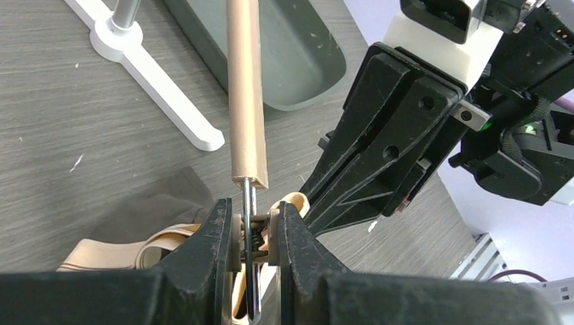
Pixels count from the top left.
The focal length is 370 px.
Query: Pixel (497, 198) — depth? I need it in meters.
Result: The camera is 0.81 m from pixel (497, 198).
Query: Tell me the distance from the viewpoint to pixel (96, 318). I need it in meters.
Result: Somewhere near 0.03 m.
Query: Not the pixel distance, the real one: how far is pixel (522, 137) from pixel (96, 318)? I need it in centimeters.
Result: roughly 32 cm
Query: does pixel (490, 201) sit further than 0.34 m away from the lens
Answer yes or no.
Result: Yes.
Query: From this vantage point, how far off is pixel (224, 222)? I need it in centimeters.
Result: Looks like 11 cm.
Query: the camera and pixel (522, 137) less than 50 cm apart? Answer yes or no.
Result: Yes.
